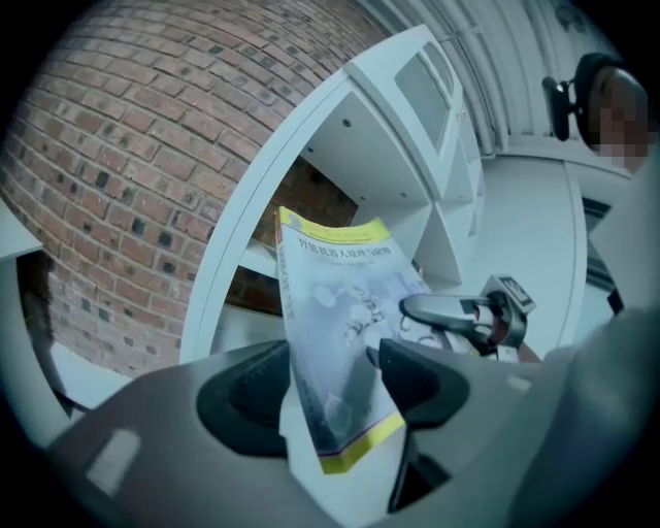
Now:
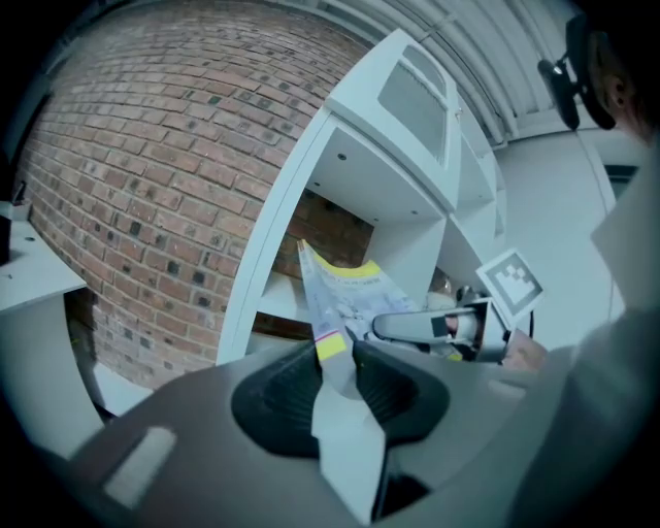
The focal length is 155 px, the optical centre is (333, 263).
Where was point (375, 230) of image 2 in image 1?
[360, 209]
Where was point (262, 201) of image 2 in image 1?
[247, 161]
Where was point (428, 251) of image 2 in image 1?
[412, 233]
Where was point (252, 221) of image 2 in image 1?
[232, 181]
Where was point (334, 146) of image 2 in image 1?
[342, 111]
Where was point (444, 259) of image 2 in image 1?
[423, 246]
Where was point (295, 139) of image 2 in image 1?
[293, 103]
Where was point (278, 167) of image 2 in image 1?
[271, 129]
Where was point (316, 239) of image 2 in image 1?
[298, 210]
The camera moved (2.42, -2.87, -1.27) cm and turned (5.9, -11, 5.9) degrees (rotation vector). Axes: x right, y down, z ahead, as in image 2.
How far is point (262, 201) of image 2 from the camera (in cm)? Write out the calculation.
Match in image 1: (247, 161)
Lens distortion: too large to triangulate
Depth ≈ 41.1 cm
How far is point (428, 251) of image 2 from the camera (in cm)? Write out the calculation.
Match in image 1: (412, 233)
Lens distortion: too large to triangulate
Depth ≈ 28.2 cm
